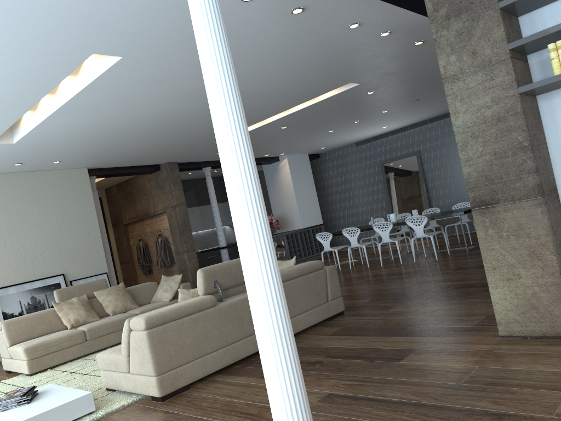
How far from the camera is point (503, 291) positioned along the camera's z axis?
3.63m

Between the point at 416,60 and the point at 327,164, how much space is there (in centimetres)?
805

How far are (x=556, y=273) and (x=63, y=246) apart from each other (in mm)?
7799

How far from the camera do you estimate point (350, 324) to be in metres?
5.14

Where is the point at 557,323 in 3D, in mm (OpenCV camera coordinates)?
(1942, 793, 3406)

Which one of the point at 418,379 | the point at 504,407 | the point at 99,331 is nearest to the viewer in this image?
the point at 504,407

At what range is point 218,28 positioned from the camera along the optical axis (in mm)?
2343

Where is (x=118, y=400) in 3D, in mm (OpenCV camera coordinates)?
(-1372, 1613, 4116)

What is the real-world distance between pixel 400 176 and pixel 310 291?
8367 mm

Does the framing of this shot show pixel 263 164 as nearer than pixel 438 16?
No

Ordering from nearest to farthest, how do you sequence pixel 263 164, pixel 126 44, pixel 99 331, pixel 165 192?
pixel 126 44 → pixel 99 331 → pixel 165 192 → pixel 263 164

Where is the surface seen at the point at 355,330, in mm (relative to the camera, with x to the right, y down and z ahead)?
(746, 1200, 4849)

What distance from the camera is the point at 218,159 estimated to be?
1163 cm

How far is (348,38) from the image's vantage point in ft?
17.2

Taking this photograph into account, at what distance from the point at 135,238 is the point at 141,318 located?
27.5 ft

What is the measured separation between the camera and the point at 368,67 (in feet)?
21.4

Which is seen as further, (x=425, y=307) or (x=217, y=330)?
(x=425, y=307)

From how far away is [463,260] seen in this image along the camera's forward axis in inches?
309

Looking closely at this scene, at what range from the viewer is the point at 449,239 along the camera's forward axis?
1132cm

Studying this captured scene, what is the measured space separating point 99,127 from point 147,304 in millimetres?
2842

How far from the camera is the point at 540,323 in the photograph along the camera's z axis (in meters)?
3.48

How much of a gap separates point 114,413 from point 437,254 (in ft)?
22.8

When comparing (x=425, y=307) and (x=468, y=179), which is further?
(x=425, y=307)
